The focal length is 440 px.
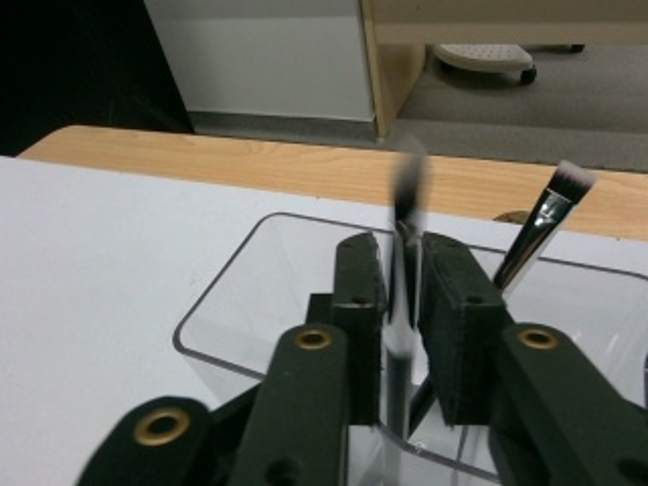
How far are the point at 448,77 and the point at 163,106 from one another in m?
1.097

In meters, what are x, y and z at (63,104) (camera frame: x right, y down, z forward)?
(-0.767, -0.413, 1.366)

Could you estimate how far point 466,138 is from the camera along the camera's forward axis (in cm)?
143.5

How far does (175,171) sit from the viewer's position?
43.7cm

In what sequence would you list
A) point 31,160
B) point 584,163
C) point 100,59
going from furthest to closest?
point 100,59 > point 584,163 > point 31,160

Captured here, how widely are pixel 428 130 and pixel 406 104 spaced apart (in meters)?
0.215

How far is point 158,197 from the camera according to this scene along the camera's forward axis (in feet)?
1.231

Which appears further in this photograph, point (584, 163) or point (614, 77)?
point (614, 77)

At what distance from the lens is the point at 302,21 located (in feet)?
4.371

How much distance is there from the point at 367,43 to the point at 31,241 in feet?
3.861

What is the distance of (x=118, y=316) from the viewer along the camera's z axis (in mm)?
285

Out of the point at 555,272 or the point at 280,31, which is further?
the point at 280,31

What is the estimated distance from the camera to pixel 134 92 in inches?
56.74

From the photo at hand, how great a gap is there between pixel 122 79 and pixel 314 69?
1.954 feet

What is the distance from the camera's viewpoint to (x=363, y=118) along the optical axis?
1492 millimetres

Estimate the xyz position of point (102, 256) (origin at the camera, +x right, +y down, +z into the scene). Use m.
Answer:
(-0.160, 0.010, 0.334)

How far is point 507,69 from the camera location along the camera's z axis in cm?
158.6

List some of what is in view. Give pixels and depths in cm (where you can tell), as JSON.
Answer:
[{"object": "organiser", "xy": [235, 294], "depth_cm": 14.9}, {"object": "dark-handled brush", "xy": [403, 203]}]
